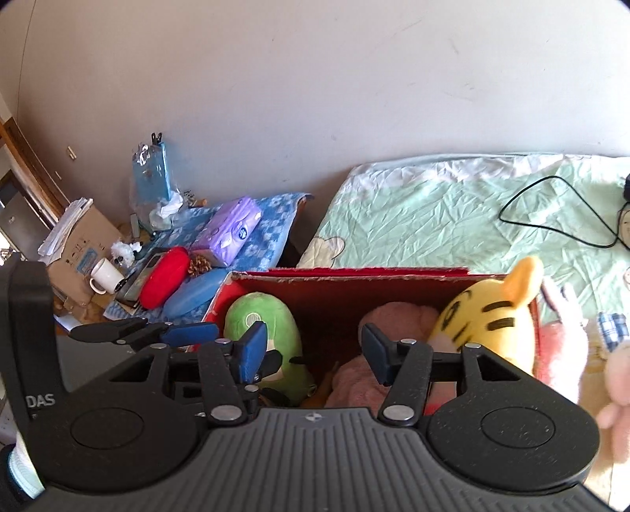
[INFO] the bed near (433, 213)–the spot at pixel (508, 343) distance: 34.4 cm
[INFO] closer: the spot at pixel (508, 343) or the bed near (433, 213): the spot at pixel (508, 343)
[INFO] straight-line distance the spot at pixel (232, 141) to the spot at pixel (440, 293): 68.9 cm
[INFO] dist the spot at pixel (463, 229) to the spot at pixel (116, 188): 146.6 cm
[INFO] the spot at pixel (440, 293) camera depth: 21.6 cm
